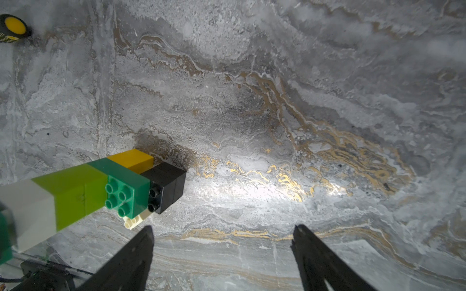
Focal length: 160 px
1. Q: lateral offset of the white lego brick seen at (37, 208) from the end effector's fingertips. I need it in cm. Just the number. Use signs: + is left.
+12.7
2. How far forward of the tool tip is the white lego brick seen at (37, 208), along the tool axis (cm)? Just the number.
1.5
